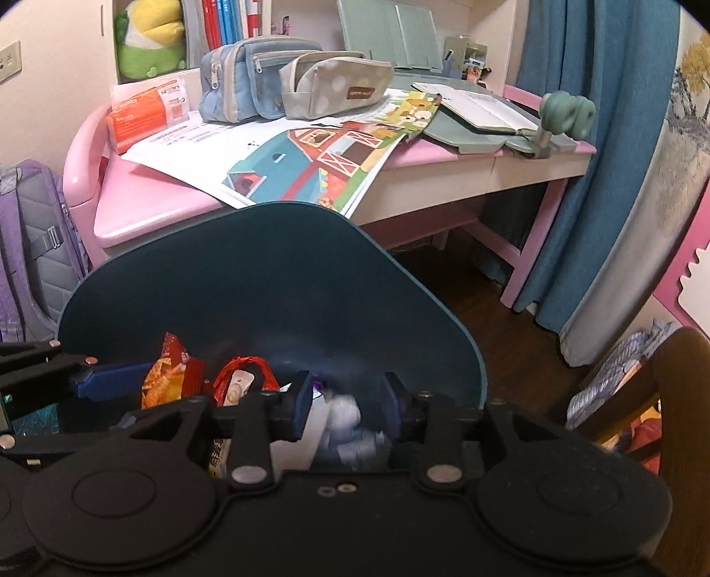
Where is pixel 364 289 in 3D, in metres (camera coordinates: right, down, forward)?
(0.012, -0.010, 0.252)

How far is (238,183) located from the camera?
271 mm

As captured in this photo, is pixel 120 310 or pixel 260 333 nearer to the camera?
pixel 120 310

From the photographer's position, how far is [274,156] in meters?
0.28

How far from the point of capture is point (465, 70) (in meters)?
0.81

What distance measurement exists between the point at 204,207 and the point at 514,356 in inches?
43.35

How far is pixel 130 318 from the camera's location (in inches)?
8.71

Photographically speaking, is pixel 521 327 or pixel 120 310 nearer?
pixel 120 310

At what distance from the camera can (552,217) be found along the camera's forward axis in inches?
36.12

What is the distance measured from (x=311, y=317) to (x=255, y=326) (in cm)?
5.8

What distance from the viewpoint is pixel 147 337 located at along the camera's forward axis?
243 millimetres

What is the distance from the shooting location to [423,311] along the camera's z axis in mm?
202

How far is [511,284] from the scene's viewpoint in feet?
3.84

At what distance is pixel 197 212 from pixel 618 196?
1.04 metres

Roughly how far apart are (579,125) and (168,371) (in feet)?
2.03

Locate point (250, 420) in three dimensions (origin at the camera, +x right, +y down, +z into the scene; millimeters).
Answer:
(-25, 30, 77)

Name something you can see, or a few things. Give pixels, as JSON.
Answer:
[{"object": "white wad", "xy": [344, 415]}]

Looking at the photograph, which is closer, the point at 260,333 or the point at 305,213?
the point at 305,213
